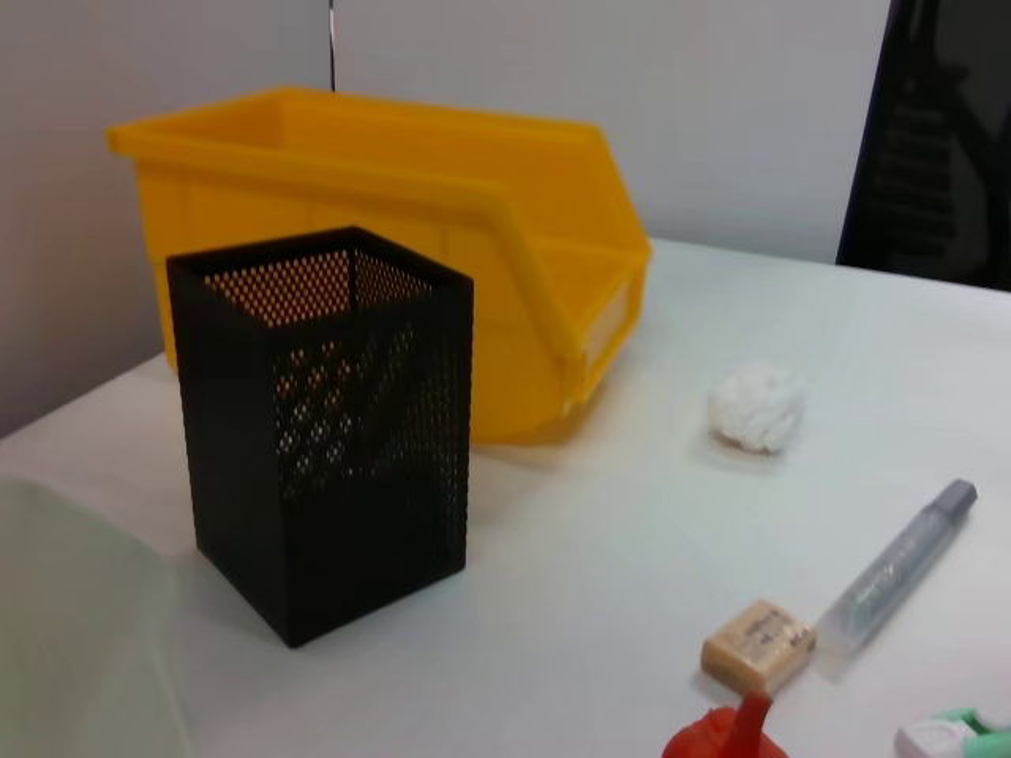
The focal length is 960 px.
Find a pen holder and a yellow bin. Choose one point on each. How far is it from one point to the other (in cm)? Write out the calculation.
Pen holder: pixel (324, 427), depth ≈ 28.1 cm
Yellow bin: pixel (395, 206), depth ≈ 37.9 cm
Offset in the image plane ≈ 8.3 cm
Depth offset = 37.9 - 28.1 = 9.8 cm
Distance = sqrt(offset in the image plane^2 + depth offset^2) = sqrt(8.3^2 + 9.8^2) = 12.8 cm
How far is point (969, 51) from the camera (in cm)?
144.1
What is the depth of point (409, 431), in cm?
30.2
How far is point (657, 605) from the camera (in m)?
0.331
